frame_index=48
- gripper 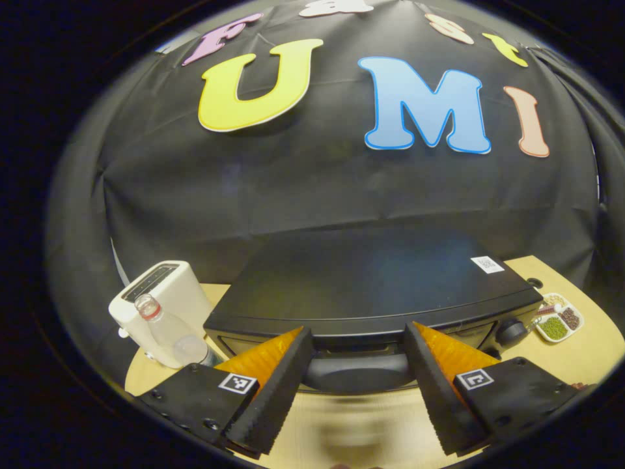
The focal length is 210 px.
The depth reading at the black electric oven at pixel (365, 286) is 19.1 cm.
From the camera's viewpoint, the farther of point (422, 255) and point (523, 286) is point (422, 255).
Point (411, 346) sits 10.5 cm from the camera.
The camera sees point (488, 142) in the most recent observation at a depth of 33.9 cm.
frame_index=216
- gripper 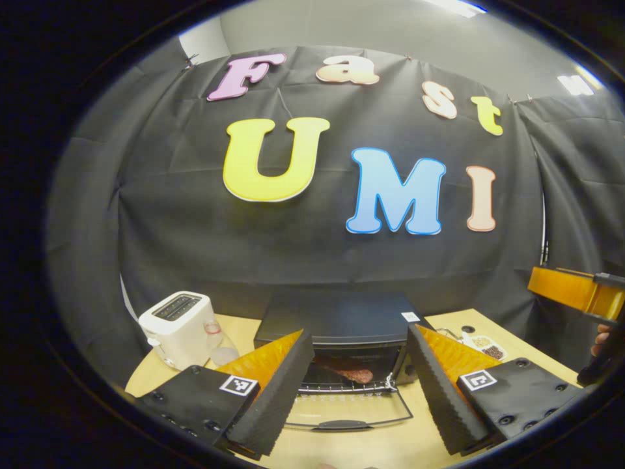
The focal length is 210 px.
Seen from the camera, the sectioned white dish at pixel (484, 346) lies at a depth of 37.4 cm.
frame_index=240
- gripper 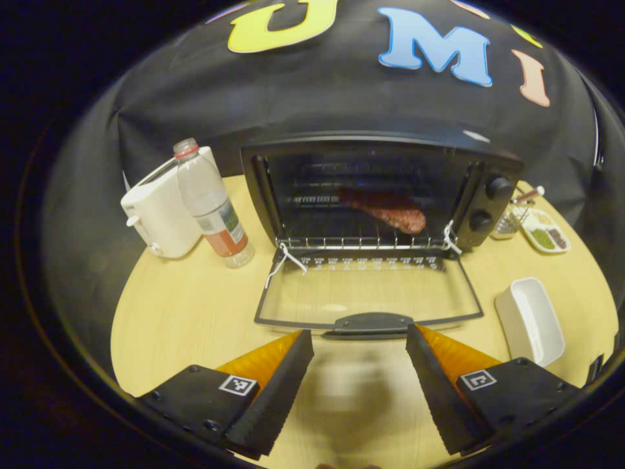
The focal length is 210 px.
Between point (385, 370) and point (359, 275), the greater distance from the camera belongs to point (359, 275).
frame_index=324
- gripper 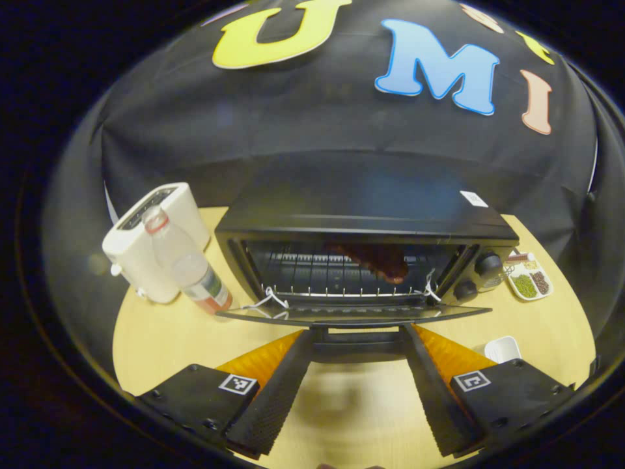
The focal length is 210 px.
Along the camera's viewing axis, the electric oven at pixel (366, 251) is 28.7 cm out.
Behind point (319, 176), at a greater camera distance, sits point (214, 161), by 28.0 cm.
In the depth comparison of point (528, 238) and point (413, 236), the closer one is point (413, 236).
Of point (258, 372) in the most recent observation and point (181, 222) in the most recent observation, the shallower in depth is point (258, 372) in the most recent observation.
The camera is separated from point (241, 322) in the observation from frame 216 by 64.4 cm.
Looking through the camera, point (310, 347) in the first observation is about 13.2 cm away.
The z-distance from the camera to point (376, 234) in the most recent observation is 14.9 cm.
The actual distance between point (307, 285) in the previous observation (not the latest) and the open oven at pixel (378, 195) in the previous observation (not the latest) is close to 17.9 cm.
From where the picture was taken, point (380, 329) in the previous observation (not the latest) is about 17.6 cm away.
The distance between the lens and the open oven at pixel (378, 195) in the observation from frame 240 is 29.0 cm.
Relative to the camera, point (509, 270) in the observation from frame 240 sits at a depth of 23.0 cm.
